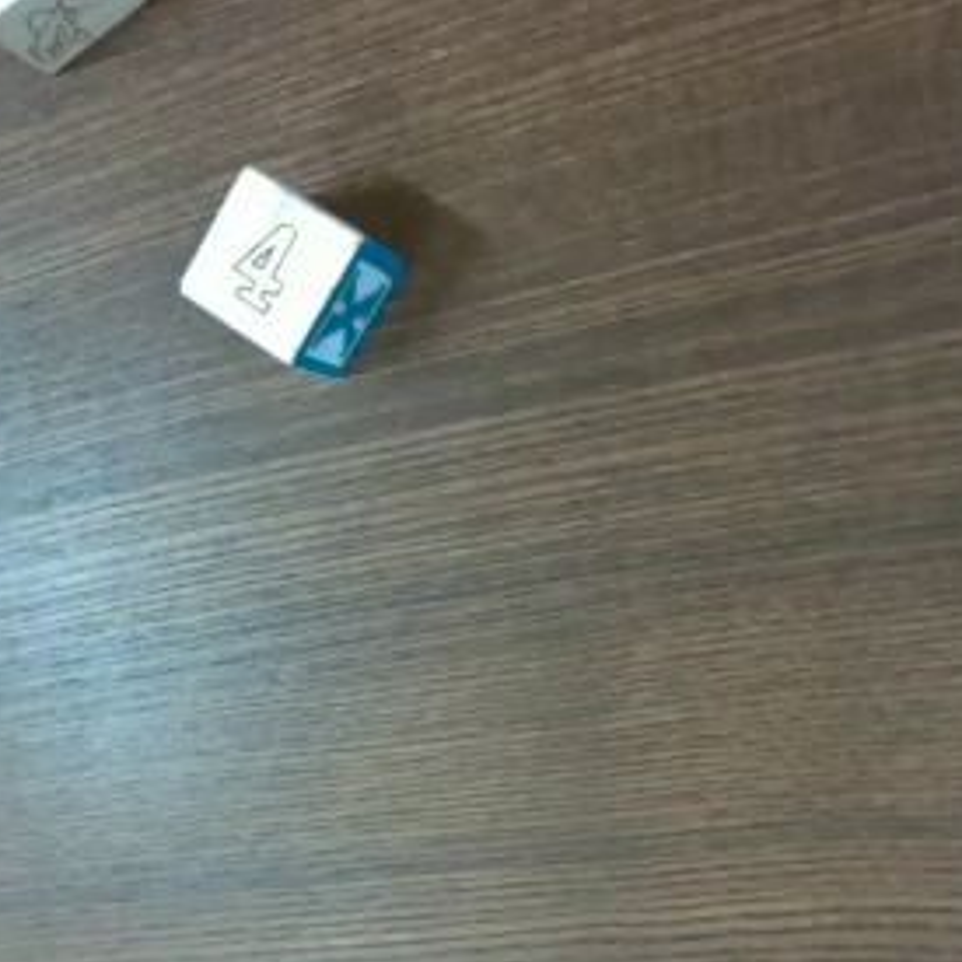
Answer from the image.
For a two-finger grasp, how wide is the block seen at (295, 278)?
=> 4.0 centimetres
Give me the range from the camera to the block seen at (295, 278).
=> 22.9 centimetres
